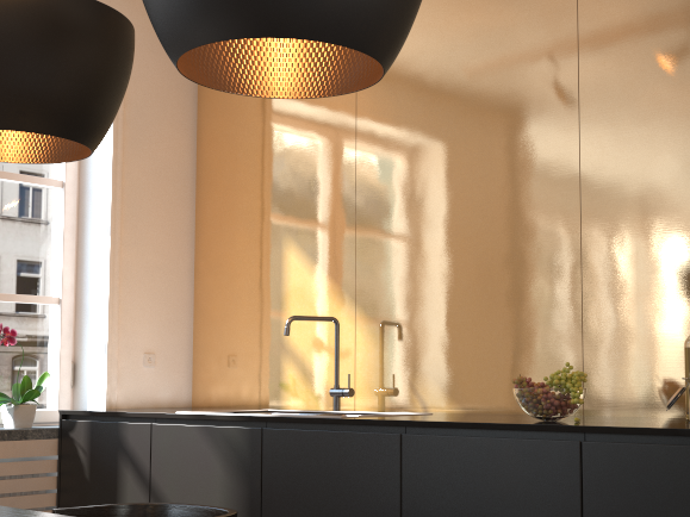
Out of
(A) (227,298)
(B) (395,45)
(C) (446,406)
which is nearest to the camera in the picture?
(B) (395,45)

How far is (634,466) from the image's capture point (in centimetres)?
261

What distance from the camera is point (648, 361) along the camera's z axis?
337 centimetres

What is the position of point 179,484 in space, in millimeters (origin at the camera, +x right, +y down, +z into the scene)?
(-604, 828, 3883)

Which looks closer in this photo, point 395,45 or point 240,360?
point 395,45

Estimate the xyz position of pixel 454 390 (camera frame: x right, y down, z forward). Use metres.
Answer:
(0.41, 0.49, 3.92)

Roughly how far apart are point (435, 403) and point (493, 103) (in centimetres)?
115

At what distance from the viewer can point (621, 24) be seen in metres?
3.56

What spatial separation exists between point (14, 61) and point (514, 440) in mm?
1719

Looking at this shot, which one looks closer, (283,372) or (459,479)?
(459,479)

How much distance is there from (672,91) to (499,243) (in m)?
0.83

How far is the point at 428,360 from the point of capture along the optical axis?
4.02m

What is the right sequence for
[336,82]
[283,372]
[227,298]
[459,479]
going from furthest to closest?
[227,298] → [283,372] → [459,479] → [336,82]

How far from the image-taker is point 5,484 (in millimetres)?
4302

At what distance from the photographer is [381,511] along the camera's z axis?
10.4ft

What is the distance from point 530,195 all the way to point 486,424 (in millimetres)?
1105

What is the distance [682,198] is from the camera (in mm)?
3340

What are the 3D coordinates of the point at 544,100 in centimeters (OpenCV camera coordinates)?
(71, -56, 375)

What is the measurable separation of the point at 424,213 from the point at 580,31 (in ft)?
3.00

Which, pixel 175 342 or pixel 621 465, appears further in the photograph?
pixel 175 342

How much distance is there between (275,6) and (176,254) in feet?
12.6

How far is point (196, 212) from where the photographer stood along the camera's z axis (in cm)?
511

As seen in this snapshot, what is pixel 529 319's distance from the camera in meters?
3.71
